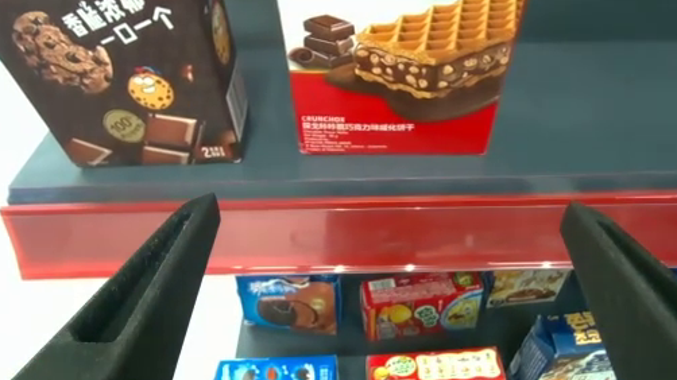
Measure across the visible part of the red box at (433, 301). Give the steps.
True size ≈ 14.2 cm
Endpoints: (363, 310), (481, 296)
Apparent size = sqrt((481 - 363)^2 + (310 - 296)^2) = 119 px
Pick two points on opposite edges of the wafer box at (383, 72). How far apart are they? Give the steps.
True size ≈ 9.0 cm
Endpoints: (290, 72), (507, 72)
Apparent size = 507 - 290 = 217 px
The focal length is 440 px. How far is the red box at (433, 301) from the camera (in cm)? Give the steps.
Distance = focal length * true size / apparent size = 440 * 14.2 / 119 = 52.5 cm
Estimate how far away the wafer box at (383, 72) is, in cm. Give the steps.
Distance = focal length * true size / apparent size = 440 * 9.0 / 217 = 18.2 cm
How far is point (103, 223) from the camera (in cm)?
20.6
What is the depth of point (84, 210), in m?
0.203
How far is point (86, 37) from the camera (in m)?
0.165
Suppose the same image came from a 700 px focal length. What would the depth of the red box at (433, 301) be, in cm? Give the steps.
Distance = focal length * true size / apparent size = 700 * 14.2 / 119 = 83.5 cm
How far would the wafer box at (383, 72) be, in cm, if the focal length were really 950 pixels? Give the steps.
Distance = focal length * true size / apparent size = 950 * 9.0 / 217 = 39.4 cm
